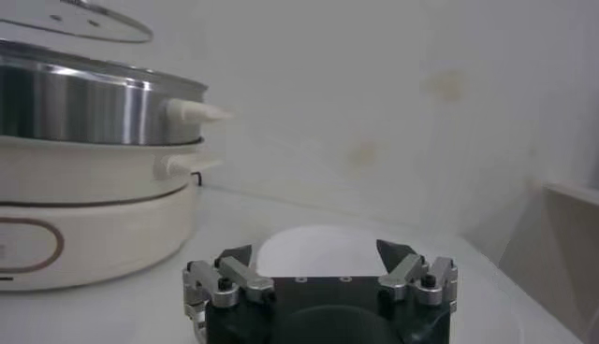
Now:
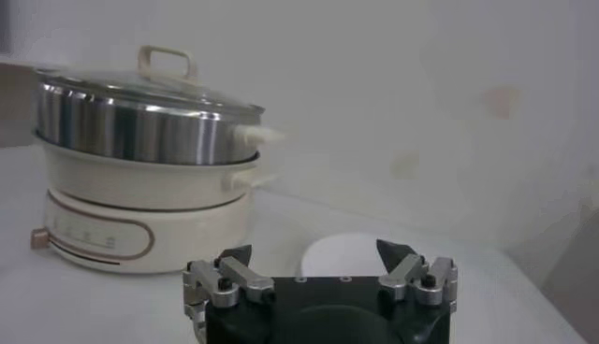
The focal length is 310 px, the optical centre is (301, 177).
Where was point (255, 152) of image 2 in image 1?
[198, 137]
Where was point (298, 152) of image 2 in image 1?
[248, 147]
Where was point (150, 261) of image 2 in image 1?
[58, 272]
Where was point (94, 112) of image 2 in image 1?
out of view
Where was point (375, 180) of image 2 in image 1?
[332, 174]
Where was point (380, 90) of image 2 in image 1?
[332, 79]
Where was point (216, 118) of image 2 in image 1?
[147, 87]
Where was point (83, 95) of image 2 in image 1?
out of view
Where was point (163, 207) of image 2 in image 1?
[77, 199]
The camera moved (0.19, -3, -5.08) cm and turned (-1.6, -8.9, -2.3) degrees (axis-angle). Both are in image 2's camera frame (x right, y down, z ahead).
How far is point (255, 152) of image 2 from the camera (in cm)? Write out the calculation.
Same point in image 1: (198, 137)
Lens distortion: small
With the camera's turn undone = (198, 137) rotated by (1.6, 8.9, 2.3) degrees = (251, 127)
Shift in y = 127 - 152 = -25 px
Pixels from centre = 127 - 177 = -50 px
Depth = (focal length * move down - pixels from centre * move ahead) / shift = (310 * (-3) - (-50) * (-5.08)) / (-25) = (-930 - 254) / (-25) = -1184 / (-25) = 47.4 cm
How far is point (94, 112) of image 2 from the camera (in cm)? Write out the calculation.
Same point in image 1: out of view, so can't triangulate
Depth by eye: about 31.9 cm
